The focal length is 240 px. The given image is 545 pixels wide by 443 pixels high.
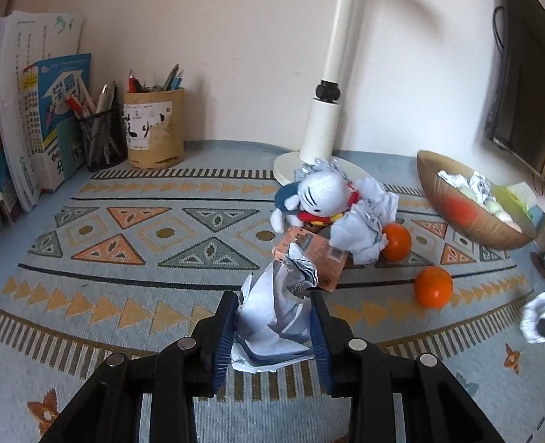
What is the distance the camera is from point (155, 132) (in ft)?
0.979

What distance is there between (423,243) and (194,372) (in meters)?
0.294

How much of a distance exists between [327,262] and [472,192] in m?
0.351

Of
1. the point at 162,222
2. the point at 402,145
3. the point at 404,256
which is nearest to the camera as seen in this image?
the point at 404,256

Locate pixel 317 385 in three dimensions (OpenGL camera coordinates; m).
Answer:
(0.028, -0.101, -0.124)

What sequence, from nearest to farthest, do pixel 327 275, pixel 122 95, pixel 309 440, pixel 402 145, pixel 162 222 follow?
pixel 309 440
pixel 327 275
pixel 162 222
pixel 122 95
pixel 402 145

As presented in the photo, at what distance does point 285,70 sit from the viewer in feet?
1.131

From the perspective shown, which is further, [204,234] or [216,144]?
[216,144]

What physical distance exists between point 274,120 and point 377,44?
0.245 m

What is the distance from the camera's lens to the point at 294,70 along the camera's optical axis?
1.131 feet

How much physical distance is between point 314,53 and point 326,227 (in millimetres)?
301

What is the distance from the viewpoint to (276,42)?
313mm

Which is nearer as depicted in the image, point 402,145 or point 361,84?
point 361,84

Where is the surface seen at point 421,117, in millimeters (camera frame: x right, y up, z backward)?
(304, 219, -397)

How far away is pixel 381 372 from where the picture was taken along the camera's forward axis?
0.057 m

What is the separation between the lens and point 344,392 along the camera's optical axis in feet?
0.195

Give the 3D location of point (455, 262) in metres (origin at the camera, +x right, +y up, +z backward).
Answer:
(0.231, -0.047, -0.239)

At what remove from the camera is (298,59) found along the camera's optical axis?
0.333 m

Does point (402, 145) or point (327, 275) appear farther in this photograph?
point (402, 145)

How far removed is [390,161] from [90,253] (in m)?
0.513

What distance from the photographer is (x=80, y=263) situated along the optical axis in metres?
0.171

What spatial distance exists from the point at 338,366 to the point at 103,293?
180 mm

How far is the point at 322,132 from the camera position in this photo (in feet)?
1.100
